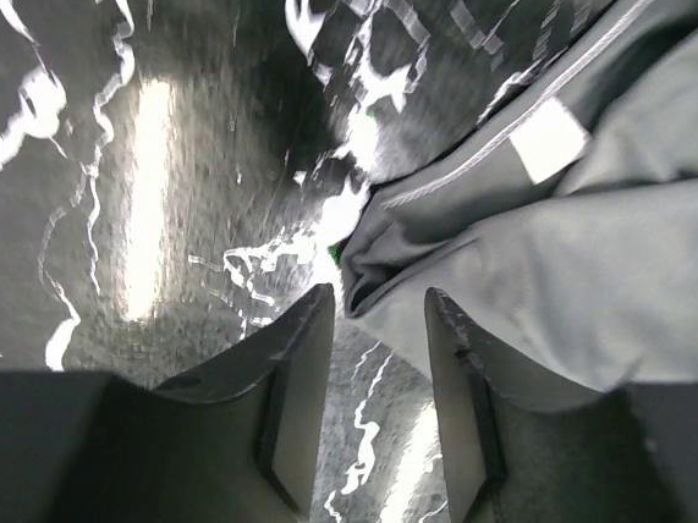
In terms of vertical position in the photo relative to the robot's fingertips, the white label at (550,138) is further up.
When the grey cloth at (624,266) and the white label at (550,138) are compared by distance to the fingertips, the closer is the white label.
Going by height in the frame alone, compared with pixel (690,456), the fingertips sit higher.
